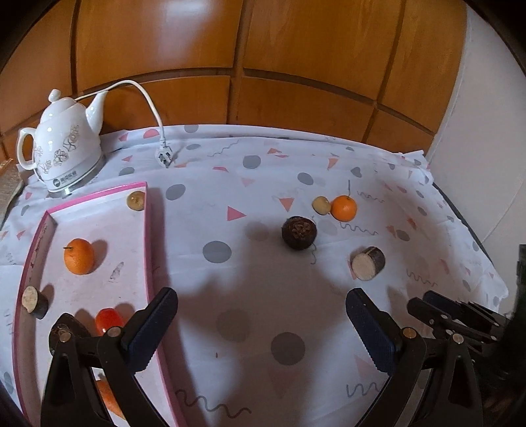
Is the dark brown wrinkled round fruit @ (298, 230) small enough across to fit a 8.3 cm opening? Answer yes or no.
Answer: yes
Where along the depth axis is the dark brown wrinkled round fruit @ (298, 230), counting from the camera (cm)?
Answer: roughly 22.9 cm
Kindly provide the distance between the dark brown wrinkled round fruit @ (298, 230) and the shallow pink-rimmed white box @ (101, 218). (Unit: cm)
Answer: roughly 26.1 cm
